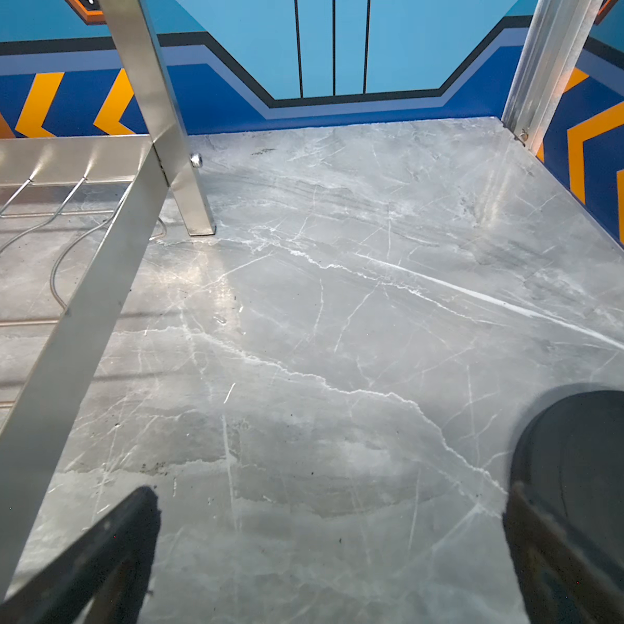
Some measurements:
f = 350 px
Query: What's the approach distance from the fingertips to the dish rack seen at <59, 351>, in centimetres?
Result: Around 5.2 centimetres
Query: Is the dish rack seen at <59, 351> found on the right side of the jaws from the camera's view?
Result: No
